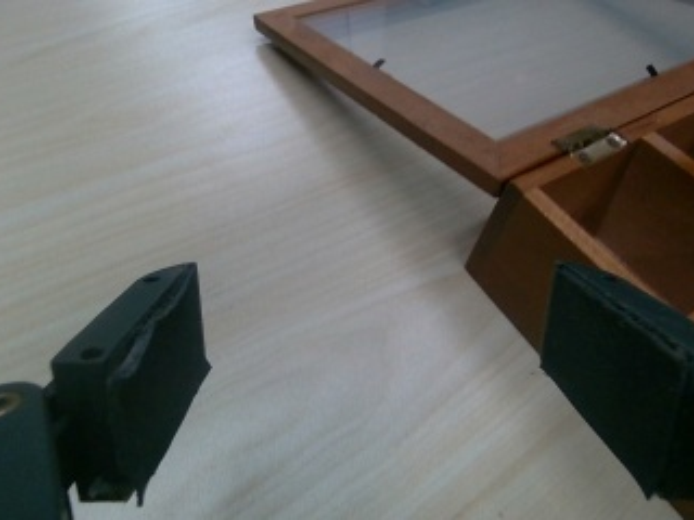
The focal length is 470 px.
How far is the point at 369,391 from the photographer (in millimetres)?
166

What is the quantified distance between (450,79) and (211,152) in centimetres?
14.8

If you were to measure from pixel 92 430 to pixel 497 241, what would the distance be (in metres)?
0.15

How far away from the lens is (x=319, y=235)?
8.02 inches

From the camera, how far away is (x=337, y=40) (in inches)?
11.55

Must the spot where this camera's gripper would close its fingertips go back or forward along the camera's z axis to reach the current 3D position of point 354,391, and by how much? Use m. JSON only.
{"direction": "forward", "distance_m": 0.052}

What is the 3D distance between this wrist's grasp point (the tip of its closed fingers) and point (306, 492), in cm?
7.4

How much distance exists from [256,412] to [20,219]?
0.434 ft

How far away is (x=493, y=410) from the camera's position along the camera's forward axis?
0.547 ft

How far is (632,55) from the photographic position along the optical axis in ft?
1.04

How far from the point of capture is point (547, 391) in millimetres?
173

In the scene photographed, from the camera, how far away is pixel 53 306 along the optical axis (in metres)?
0.17

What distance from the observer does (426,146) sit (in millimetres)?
191

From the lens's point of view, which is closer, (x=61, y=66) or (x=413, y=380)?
(x=413, y=380)

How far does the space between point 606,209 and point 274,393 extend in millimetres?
154

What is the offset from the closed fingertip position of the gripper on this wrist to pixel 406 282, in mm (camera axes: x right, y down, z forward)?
(19, 2, 80)

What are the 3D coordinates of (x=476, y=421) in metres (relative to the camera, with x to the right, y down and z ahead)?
(0.044, 0.056, 0.164)

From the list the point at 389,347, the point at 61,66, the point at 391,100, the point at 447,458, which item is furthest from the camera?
the point at 61,66

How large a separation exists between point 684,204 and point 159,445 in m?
0.19

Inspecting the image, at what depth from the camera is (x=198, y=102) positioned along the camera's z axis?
246 millimetres

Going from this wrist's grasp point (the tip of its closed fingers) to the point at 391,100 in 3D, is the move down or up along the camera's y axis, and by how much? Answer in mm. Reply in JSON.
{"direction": "up", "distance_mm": 77}

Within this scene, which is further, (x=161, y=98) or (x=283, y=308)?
(x=161, y=98)

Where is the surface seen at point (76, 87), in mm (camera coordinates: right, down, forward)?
(-145, -92, 244)

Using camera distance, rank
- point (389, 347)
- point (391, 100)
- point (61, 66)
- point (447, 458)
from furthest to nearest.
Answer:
point (61, 66), point (391, 100), point (389, 347), point (447, 458)

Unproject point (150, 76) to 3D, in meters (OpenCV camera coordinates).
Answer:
(-0.109, -0.101, 0.255)

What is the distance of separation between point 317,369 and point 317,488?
0.129ft
